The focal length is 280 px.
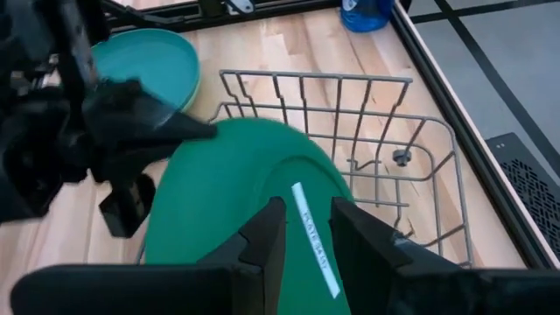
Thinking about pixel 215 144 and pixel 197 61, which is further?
pixel 197 61

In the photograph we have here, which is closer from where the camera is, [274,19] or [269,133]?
[269,133]

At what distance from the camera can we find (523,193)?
59.4 cm

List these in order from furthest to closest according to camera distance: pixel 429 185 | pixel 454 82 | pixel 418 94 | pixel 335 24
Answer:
pixel 454 82, pixel 335 24, pixel 418 94, pixel 429 185

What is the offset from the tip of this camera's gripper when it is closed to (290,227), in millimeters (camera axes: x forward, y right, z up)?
(86, -4, -29)

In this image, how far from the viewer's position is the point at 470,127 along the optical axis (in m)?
0.444

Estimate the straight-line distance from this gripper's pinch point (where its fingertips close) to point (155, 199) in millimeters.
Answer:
97

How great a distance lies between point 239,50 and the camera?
1.886ft

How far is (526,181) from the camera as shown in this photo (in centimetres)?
60.9

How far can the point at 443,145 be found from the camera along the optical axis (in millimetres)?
449

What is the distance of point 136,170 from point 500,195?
45.4 cm

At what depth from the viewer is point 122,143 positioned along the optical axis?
0.648 ft

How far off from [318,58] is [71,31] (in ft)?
1.473

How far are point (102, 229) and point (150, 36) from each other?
0.368 metres

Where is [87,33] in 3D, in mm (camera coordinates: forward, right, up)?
(189, -131, 84)

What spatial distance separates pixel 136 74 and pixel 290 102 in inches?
11.46

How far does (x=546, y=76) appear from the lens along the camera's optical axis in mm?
1483

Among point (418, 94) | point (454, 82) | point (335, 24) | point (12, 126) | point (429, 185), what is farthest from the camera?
point (454, 82)

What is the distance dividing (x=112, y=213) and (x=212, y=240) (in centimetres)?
11.2

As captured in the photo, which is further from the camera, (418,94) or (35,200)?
(418,94)

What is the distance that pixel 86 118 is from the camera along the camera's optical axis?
0.595 feet

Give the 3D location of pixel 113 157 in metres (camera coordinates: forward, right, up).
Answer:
(0.200, -0.120, 0.000)

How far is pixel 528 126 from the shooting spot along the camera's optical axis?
1352mm

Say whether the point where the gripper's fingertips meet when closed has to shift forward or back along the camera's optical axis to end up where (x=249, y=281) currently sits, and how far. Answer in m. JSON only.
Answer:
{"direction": "back", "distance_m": 0.063}

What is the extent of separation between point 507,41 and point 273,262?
2132mm

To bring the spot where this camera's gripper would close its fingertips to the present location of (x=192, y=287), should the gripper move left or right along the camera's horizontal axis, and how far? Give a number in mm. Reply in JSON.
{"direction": "left", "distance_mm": 22}

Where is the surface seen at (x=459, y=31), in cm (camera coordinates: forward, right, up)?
(166.6, 105.9, 75.8)
